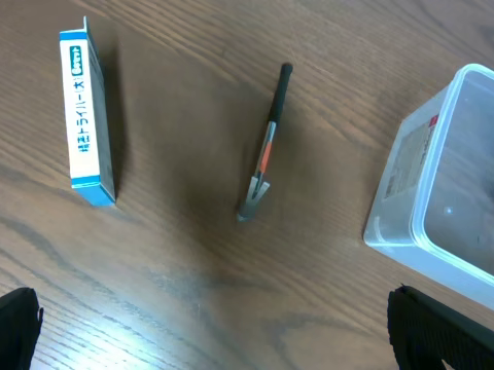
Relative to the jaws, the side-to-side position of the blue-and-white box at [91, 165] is 10 centimeters to the left.
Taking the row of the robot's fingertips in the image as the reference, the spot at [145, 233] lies above it.
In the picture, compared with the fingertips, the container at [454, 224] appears higher.
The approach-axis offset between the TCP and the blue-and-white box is 16 centimeters.
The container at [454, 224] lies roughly 38 centimeters from the fingertips.
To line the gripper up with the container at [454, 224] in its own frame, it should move 26 centimeters to the right and 13 centimeters down.
